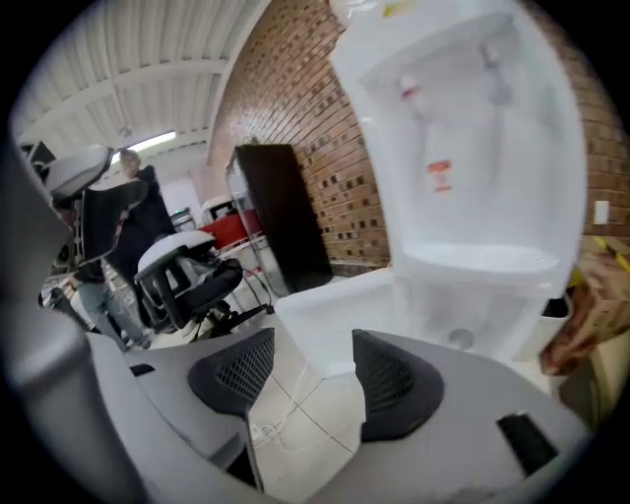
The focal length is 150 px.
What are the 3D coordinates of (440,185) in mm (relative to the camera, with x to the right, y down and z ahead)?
(183, -103, 174)

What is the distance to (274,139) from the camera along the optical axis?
996 millimetres

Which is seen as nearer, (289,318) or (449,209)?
(449,209)

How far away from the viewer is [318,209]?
1046 mm

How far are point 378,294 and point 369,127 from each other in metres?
0.319

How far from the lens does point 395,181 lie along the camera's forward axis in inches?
8.17

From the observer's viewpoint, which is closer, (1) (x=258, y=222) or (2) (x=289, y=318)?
(2) (x=289, y=318)

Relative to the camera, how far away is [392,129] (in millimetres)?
173

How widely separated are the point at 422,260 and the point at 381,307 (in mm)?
158

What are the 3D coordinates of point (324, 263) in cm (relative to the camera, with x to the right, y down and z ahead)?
(4.7, 7.1, 115.0)

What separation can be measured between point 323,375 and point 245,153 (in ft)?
3.709

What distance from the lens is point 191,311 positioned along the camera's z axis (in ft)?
1.532

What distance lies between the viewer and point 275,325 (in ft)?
2.902

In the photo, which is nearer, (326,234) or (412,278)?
(412,278)

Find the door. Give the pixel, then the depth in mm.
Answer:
[335, 320], 337 mm

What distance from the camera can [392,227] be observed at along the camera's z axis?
24.6 centimetres

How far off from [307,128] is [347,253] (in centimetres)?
88.3

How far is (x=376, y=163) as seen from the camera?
0.212 m
